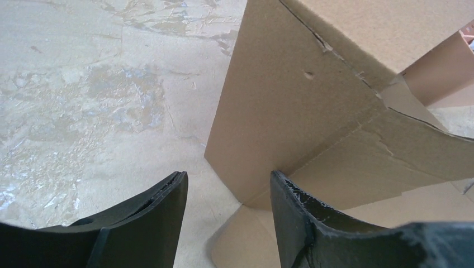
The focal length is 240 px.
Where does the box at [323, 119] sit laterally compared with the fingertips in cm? Taken left-right from the claw, the box at [323, 119] is located 4.3 cm right.
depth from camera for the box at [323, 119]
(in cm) The scene depth at the box at [323, 119] is 10.2 cm.
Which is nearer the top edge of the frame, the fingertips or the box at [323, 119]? The box at [323, 119] is nearer the top of the frame than the fingertips.
